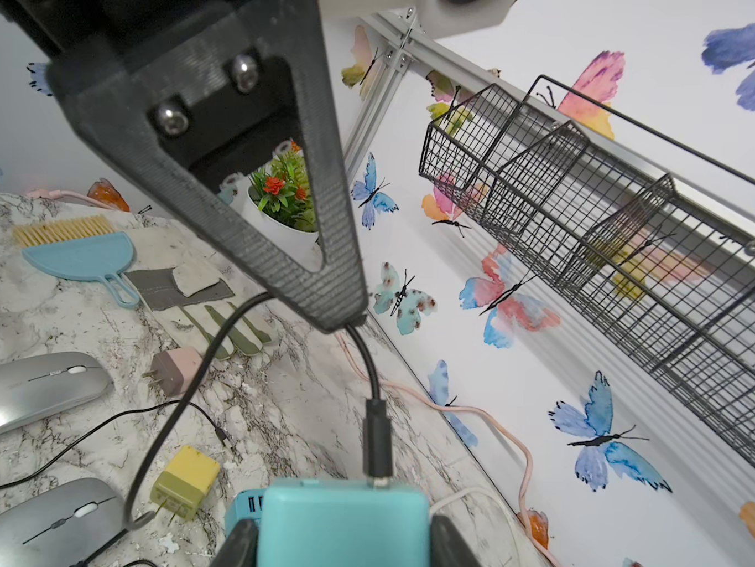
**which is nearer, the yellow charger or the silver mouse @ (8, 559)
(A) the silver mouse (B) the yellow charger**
A

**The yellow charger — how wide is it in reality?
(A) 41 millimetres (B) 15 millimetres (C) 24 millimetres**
A

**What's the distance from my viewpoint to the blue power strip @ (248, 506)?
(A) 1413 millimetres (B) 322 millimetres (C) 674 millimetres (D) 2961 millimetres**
B

